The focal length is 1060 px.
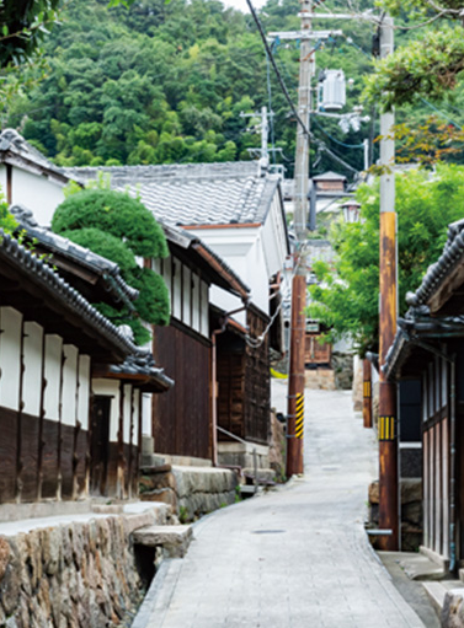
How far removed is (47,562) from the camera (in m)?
11.6

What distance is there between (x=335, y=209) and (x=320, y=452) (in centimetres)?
3301

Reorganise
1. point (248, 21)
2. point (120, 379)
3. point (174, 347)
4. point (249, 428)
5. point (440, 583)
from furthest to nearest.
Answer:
point (248, 21) → point (249, 428) → point (174, 347) → point (120, 379) → point (440, 583)

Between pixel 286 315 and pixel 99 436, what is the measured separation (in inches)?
1625

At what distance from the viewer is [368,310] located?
29616 mm

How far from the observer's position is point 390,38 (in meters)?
21.9

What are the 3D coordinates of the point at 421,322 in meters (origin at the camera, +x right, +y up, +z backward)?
(2.57, -0.12, -14.31)

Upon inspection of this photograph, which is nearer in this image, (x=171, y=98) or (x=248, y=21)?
(x=171, y=98)

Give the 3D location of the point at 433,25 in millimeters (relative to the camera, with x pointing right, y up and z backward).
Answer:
(3220, 4615, -16856)

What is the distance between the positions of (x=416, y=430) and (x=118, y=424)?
7.52 meters

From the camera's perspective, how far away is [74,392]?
1752 centimetres

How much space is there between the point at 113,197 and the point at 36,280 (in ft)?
35.3

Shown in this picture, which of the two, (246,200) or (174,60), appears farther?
(174,60)

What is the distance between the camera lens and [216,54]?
64468 mm

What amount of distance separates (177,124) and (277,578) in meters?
44.8

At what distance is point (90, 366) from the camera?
1910 centimetres

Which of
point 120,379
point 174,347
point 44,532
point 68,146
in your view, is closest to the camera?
point 44,532

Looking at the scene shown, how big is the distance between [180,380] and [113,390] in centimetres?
722

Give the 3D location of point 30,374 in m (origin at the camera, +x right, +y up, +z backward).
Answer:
(-2.71, -0.81, -14.35)

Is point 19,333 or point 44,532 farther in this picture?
point 19,333

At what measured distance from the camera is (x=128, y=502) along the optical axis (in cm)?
2176

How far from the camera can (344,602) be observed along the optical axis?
14.9 meters

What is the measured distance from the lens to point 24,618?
1016 centimetres
